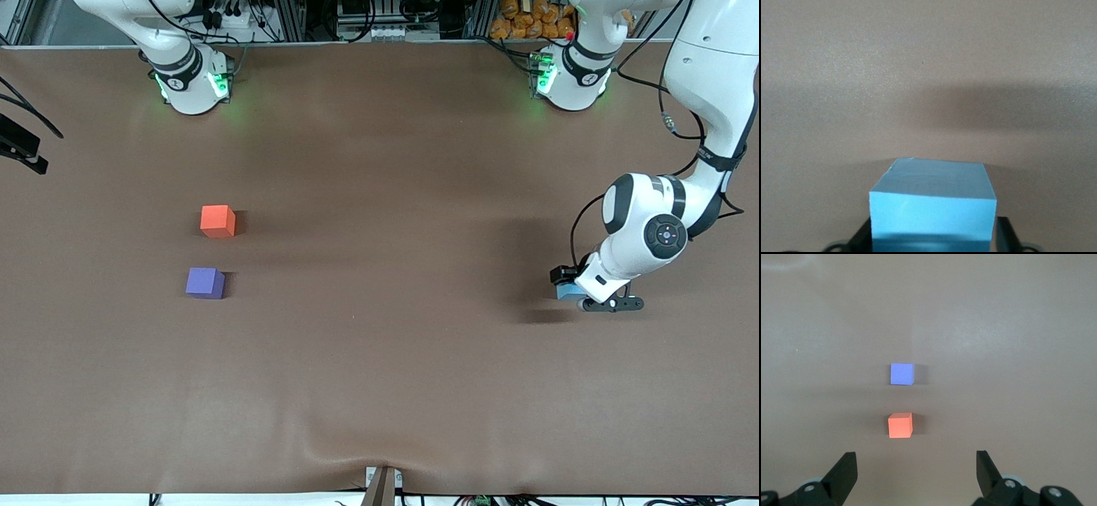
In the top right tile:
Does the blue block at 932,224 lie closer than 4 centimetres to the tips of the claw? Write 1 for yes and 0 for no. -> 0
